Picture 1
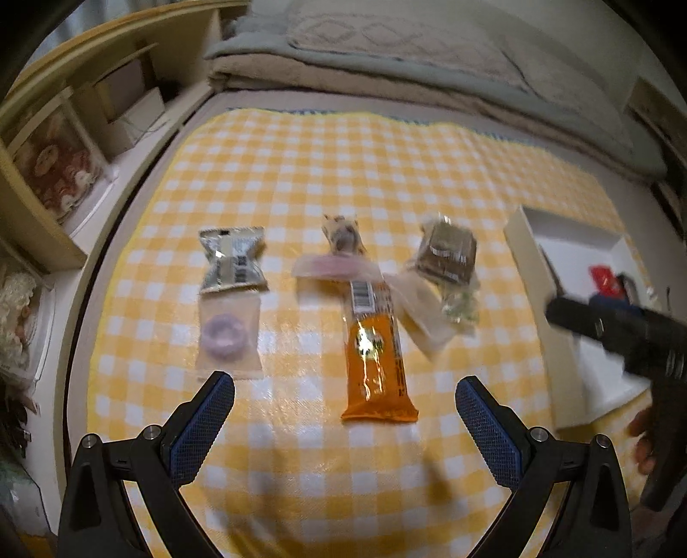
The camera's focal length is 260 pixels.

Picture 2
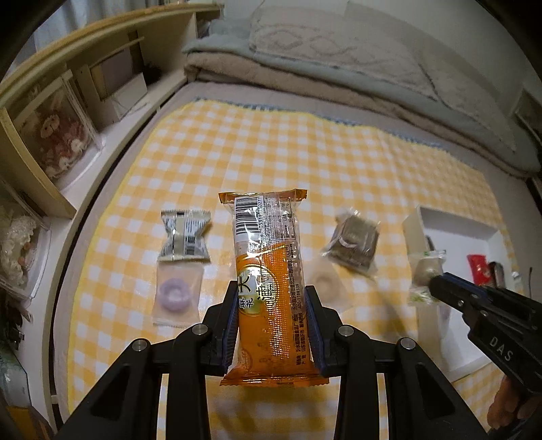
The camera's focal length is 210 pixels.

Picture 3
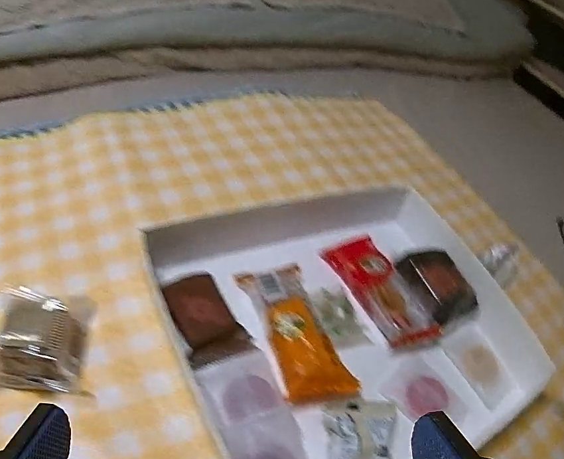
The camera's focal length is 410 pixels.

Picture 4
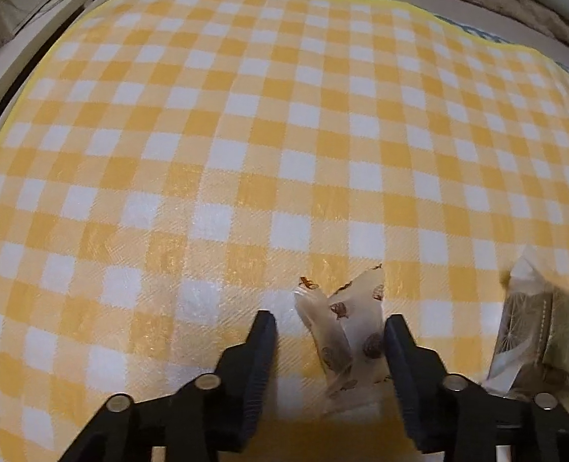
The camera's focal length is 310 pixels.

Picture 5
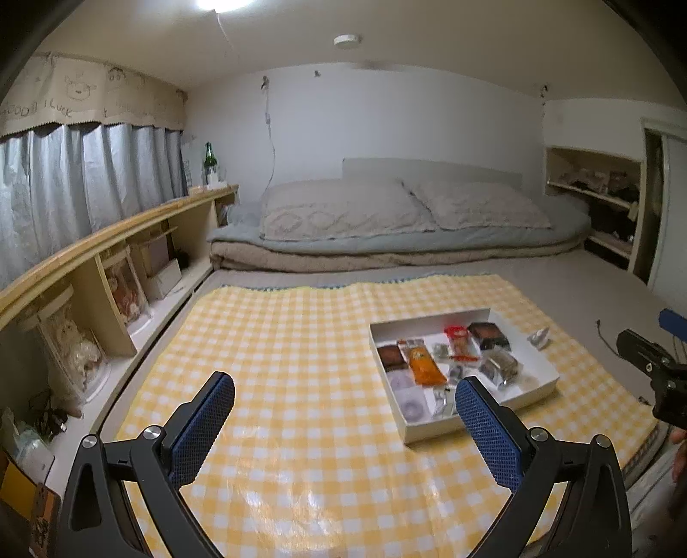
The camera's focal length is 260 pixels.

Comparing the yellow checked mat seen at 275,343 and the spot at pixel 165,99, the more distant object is the spot at pixel 165,99.
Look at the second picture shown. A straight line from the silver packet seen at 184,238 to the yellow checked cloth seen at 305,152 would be 25.9 centimeters long.
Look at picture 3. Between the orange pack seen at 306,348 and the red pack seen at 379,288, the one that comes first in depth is the orange pack.
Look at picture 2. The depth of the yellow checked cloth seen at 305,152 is 37.0 centimeters.
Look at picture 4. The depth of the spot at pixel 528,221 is 16.4 centimeters.
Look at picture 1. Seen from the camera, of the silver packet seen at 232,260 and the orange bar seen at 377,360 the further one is the silver packet.
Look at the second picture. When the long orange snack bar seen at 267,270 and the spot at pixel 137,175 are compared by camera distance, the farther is the spot at pixel 137,175.
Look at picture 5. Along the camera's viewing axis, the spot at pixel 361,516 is 24.8 centimeters out.
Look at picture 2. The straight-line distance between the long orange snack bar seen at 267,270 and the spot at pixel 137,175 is 29.9 centimeters.
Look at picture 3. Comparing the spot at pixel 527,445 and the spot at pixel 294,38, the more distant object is the spot at pixel 294,38.
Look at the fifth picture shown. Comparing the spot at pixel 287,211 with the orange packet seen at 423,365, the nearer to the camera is the orange packet seen at 423,365.
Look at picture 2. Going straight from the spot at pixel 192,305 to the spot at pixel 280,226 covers 16.2 centimeters.
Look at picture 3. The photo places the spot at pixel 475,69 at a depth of 111.5 centimeters.
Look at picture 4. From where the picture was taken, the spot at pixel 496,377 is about 12.6 centimeters away.
